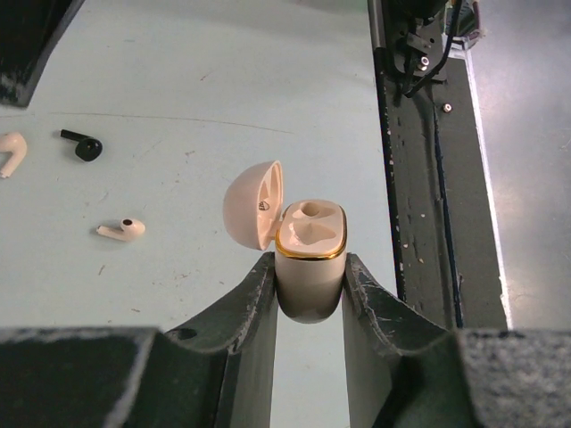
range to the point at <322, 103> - 37 cm
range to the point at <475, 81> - 44 cm
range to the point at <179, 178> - 31 cm
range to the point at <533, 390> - 3 cm
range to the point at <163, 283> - 29 cm
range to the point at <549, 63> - 49 cm
